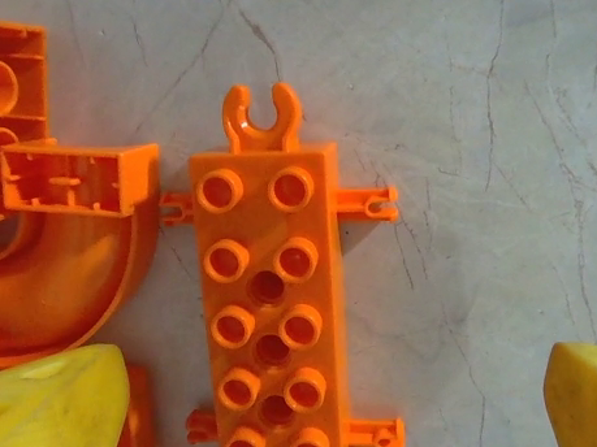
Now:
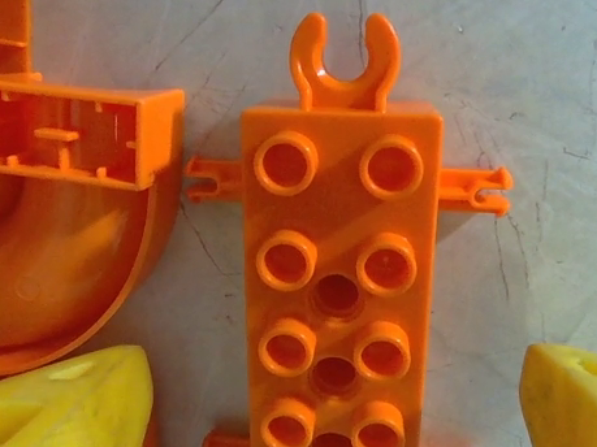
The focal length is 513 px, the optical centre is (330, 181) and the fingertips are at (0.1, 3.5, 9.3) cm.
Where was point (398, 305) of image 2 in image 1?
[310, 291]
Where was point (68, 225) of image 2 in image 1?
[76, 247]
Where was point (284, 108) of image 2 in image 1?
[218, 153]
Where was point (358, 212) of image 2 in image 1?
[273, 223]
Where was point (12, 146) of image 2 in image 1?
[35, 191]
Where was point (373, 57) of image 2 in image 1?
[279, 113]
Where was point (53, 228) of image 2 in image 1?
[66, 250]
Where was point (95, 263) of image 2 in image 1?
[96, 275]
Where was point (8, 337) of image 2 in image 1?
[35, 338]
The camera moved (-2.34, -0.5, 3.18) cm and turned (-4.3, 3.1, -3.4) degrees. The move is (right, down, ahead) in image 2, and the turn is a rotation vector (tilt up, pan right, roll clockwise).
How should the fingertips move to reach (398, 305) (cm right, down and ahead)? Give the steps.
Match in image 1: (310, 291)
Lens distortion: small
With the camera's turn undone = (310, 291) rotated by (4.3, -3.1, 3.4) degrees = (277, 249)
Parallax in x = 277 - 398 = -121 px
Pixels from centre = 277 - 330 = -53 px
Depth = (focal length * move right - pixels from centre * move ahead) / parallax = (513 * (-2.34) - (-53) * 3.18) / (-121) = (-1200.42 - (-168.54)) / (-121) = -1031.88 / (-121) = 8.5 cm
Right of the camera = (x - centre x) * depth / focal length = (398 - 330) * 8.5 / 513 = 1.1 cm
Down from the camera = (y - centre y) * depth / focal length = (305 - 181) * 8.5 / 513 = 2.1 cm
From the fingertips = (right, down, depth) - fingertips = (1.1, 2.1, 8.5) - (0.1, 3.5, 9.3) = (1.0, -1.4, -0.8) cm
If I closed now, would that point be between the fingertips? maybe
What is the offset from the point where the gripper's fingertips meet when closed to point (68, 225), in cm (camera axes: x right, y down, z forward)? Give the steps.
Match in image 1: (76, 247)
Lens distortion: small
With the camera's turn undone = (76, 247) rotated by (4.3, -3.1, 3.4) degrees = (40, 193)
Parallax in y = 193 - 225 = -32 px
Pixels from centre = 193 - 181 = 12 px
Depth = (focal length * move down - pixels from centre * move ahead) / parallax = (513 * (-0.5) - 12 * 3.18) / (-32) = (-256.5 - 38.16) / (-32) = -294.66 / (-32) = 9.2 cm
Right of the camera = (x - centre x) * depth / focal length = (68 - 330) * 9.2 / 513 = -4.7 cm
Down from the camera = (y - centre y) * depth / focal length = (225 - 181) * 9.2 / 513 = 0.8 cm
From the fingertips = (right, down, depth) - fingertips = (-4.7, 0.8, 9.2) - (0.1, 3.5, 9.3) = (-4.8, -2.7, -0.1) cm
If I closed now, would that point be between the fingertips? no
